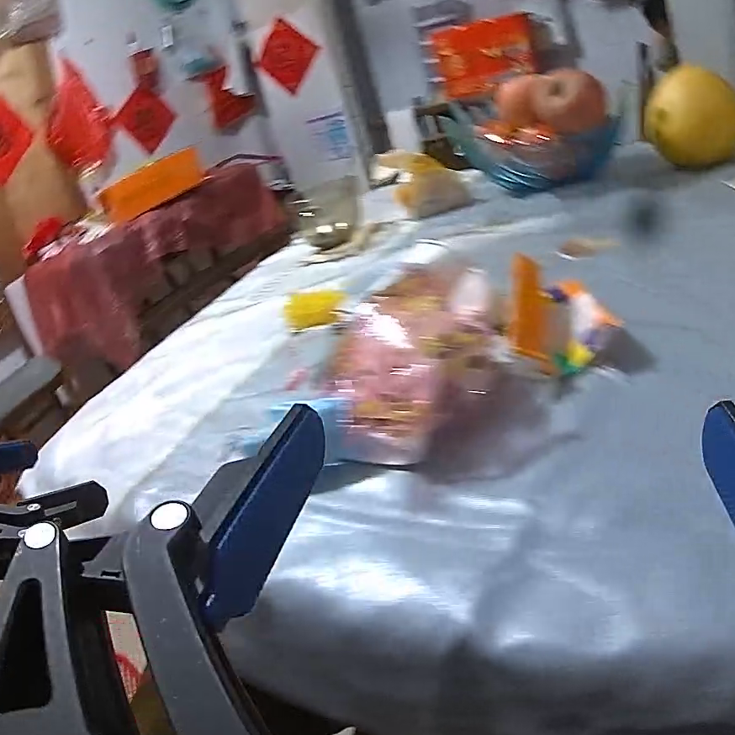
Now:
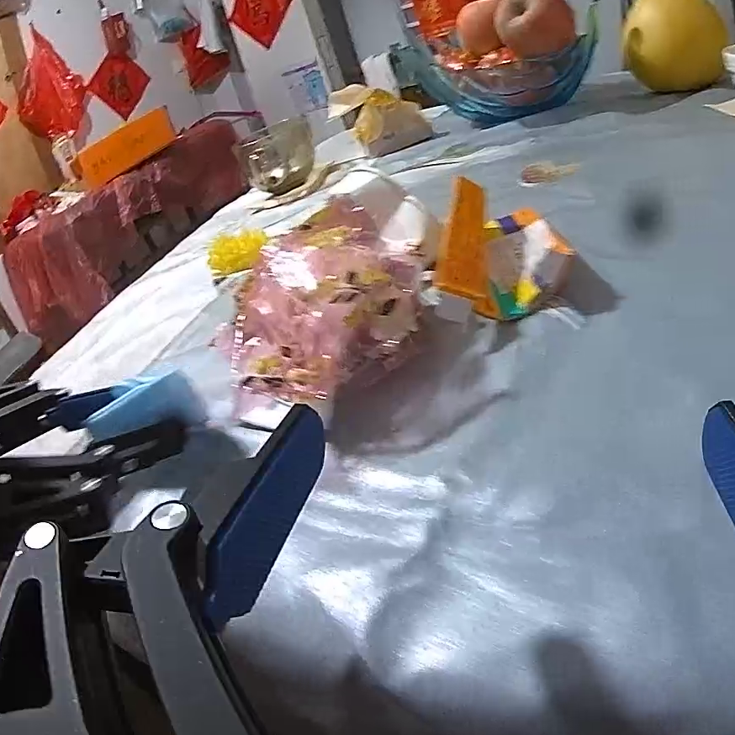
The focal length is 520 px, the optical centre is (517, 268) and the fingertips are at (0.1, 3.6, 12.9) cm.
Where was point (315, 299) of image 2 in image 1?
[410, 355]
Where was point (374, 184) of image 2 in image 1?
[442, 256]
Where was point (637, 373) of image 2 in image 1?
[674, 420]
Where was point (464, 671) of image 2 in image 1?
[548, 640]
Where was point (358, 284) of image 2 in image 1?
[449, 344]
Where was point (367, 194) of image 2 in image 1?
[438, 265]
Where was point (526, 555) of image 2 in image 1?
[594, 554]
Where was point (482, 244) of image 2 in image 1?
[537, 311]
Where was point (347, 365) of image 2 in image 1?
[441, 409]
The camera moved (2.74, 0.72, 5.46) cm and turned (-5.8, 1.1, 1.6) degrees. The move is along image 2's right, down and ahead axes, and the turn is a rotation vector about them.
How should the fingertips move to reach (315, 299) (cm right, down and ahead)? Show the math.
In image 1: (410, 355)
Lens distortion: too large to triangulate
Depth: about 20.0 cm
Right of the camera: about -8.3 cm
Down from the camera: about 1.3 cm
Offset = (right, down, depth) - fingertips = (-8.3, 1.3, 20.0) - (0.1, 3.6, 12.9) = (-8.4, -2.3, 7.1) cm
Between the fingers? no
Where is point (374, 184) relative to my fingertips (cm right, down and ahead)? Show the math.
In image 1: (442, 256)
Lens distortion: too large to triangulate
Depth: about 31.2 cm
Right of the camera: about -8.9 cm
Down from the camera: about -5.2 cm
Offset = (right, down, depth) - fingertips = (-8.9, -5.2, 31.2) - (0.1, 3.6, 12.9) = (-9.0, -8.8, 18.3) cm
Between the fingers? no
